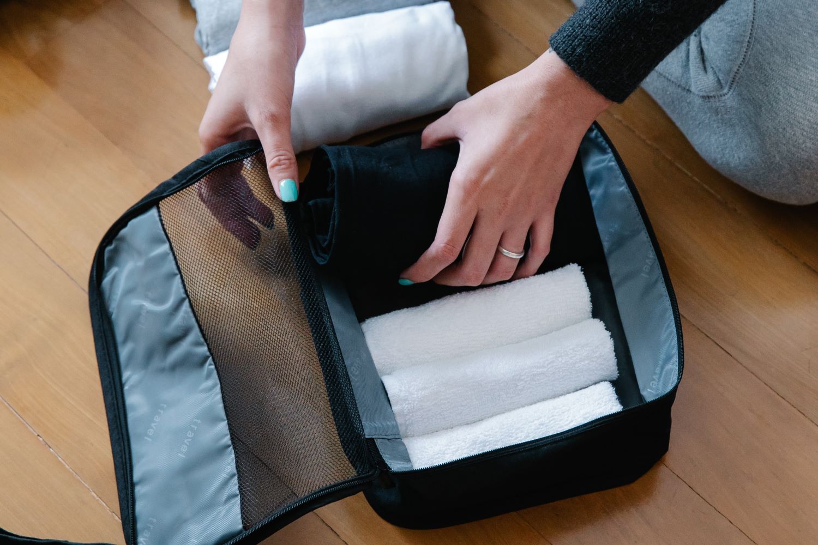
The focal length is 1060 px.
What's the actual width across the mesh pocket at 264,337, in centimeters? Around 8.4 centimeters, I'd say.
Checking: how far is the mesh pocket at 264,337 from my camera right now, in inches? Depth: 29.4 inches.
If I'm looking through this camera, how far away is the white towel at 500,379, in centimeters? Approximately 77.2 centimeters.
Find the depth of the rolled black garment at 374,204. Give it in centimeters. About 73.7 centimeters from the camera.
